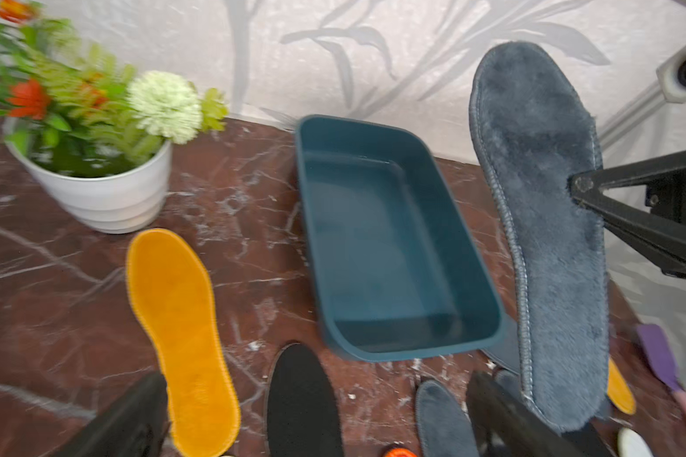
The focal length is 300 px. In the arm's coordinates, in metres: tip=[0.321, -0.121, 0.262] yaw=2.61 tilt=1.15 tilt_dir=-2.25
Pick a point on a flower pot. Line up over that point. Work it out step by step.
Flower pot: pixel (100, 197)
Where the gripper would land: (237, 440)
Offset right in the image: about -0.163 m
Offset up in the image: about 0.167 m
Image right, in the arm's axes = (cos(yaw), sin(yaw)) = (cos(2.61), sin(2.61)) = (-0.862, 0.507)
Image up, in the arm's axes = (-sin(yaw), cos(yaw)) = (-0.507, -0.862)
Move = offset right * image right + offset up * image up = -0.163 * (-0.862, 0.507) + 0.167 * (-0.507, -0.862) = (0.056, -0.227) m
New position = tip + move = (0.321, -0.121) + (0.056, -0.227) = (0.377, -0.348) m
Distance to move = sqrt(0.056^2 + (-0.227)^2) = 0.234 m
Lined up before moving (within 0.02 m)? 0.234 >= 0.02, so no
